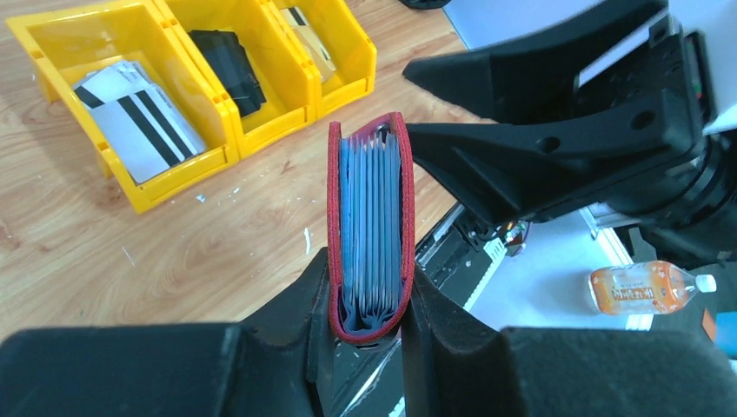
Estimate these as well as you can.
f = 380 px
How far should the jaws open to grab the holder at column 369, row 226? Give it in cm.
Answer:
2.5 cm, roughly.
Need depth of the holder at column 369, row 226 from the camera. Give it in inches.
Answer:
The camera is 4.4 in from the holder at column 369, row 226.
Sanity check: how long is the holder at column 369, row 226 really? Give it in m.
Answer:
Maybe 0.069 m.
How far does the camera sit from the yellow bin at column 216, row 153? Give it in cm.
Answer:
Roughly 40.3 cm from the viewpoint.
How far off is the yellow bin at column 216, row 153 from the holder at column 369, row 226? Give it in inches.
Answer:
Straight line: 13.5 in.
